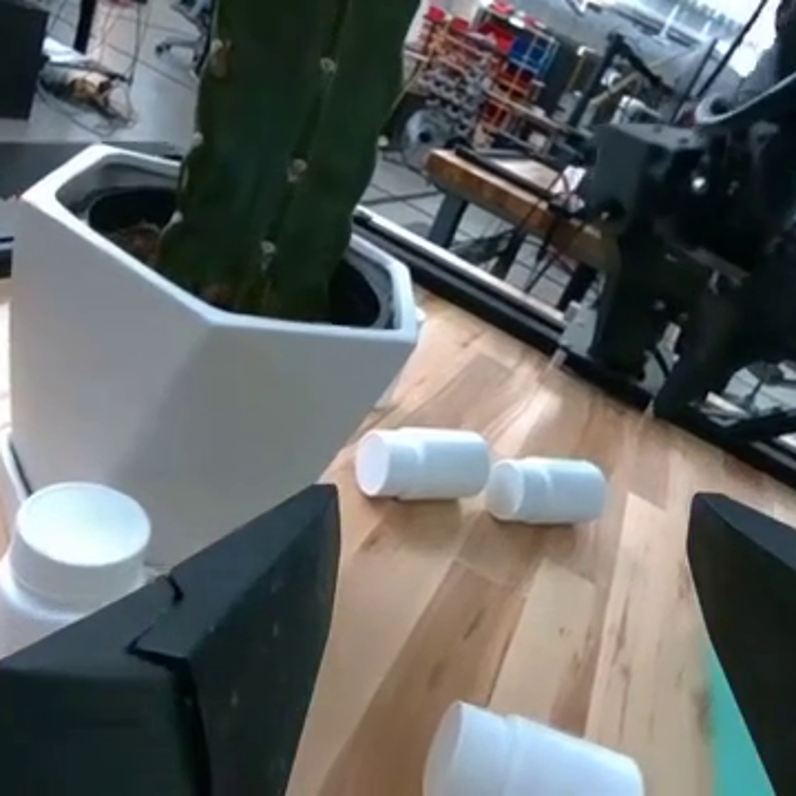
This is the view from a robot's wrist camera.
- In the photo, does the white bottle at pixel (69, 567) appear to the left of the hand?
- yes
- Alignment to the tall green cactus at pixel (301, 76), two components please: lateral and vertical. In inches, please.
- 2.2 inches to the left and 2.9 inches up
- Measured only along the gripper's pointing direction, how far away from the fingertips is the white bottle at pixel (69, 567)? In inches, please.
- about 2.7 inches
- Depth estimate for the tall green cactus at pixel (301, 76), please. In inches, please.
- about 8.2 inches
